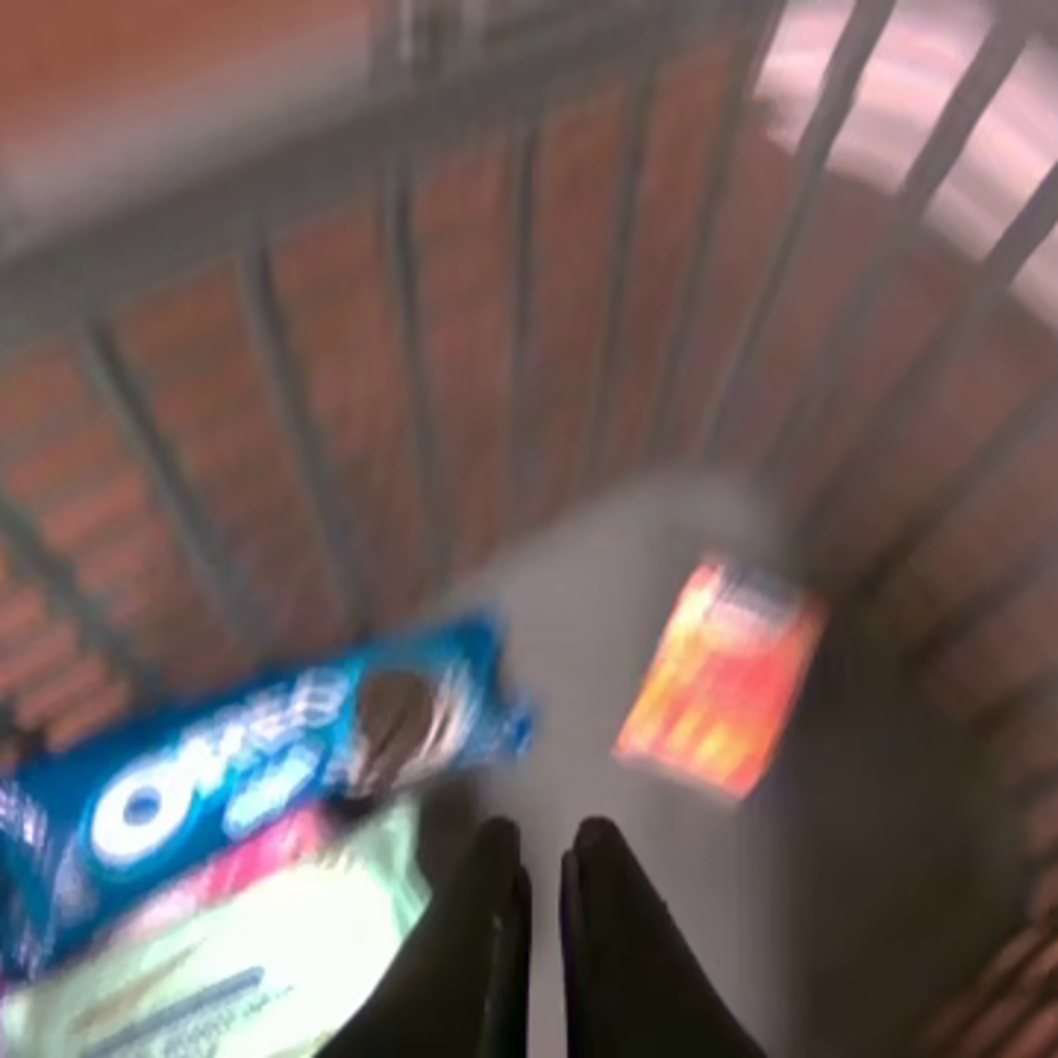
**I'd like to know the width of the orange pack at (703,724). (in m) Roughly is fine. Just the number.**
0.06

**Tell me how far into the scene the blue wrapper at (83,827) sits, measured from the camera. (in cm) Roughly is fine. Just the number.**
27

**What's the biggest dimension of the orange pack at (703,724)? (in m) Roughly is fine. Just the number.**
0.09

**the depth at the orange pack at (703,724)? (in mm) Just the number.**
369

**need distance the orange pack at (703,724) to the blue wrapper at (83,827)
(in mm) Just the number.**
217

